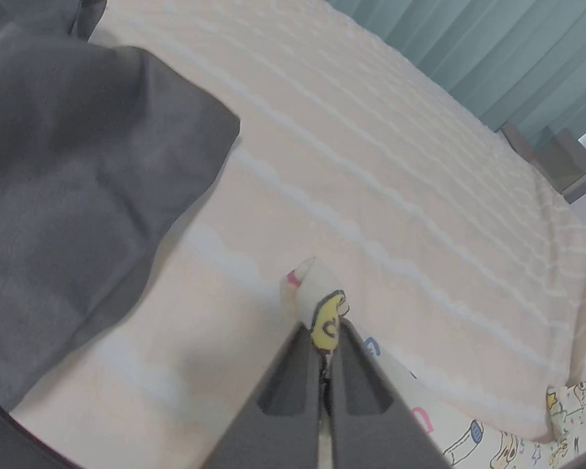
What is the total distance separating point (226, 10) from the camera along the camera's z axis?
12.32 inches

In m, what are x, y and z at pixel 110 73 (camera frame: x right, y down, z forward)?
(-0.099, -0.077, 0.102)

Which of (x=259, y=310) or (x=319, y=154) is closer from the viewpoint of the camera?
(x=259, y=310)

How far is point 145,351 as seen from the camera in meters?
0.12

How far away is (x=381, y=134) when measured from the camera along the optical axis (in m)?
0.31

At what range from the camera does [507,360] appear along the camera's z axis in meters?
0.21

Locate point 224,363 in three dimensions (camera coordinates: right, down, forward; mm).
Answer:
(-37, 69, 132)

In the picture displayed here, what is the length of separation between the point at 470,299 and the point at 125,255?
0.966 feet

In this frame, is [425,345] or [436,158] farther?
[436,158]

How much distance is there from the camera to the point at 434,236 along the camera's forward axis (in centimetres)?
25.5

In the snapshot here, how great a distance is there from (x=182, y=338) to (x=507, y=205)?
57.7cm

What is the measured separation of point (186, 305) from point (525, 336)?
377 millimetres

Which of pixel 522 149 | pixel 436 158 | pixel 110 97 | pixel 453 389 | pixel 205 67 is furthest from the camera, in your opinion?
pixel 522 149

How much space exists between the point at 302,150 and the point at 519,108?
1387 mm

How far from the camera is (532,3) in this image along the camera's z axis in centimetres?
46.8

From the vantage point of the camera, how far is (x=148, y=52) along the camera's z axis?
0.448 feet

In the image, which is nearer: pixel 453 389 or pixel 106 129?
pixel 106 129

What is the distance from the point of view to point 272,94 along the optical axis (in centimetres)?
25.4

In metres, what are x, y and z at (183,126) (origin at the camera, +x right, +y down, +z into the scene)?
(-0.072, -0.066, 0.150)

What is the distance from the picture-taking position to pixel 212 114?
0.16m

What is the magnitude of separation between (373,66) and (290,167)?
42.3cm

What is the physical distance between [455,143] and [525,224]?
0.24m

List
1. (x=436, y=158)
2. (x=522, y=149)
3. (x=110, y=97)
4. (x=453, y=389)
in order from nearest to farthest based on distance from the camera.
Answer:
(x=110, y=97), (x=453, y=389), (x=436, y=158), (x=522, y=149)
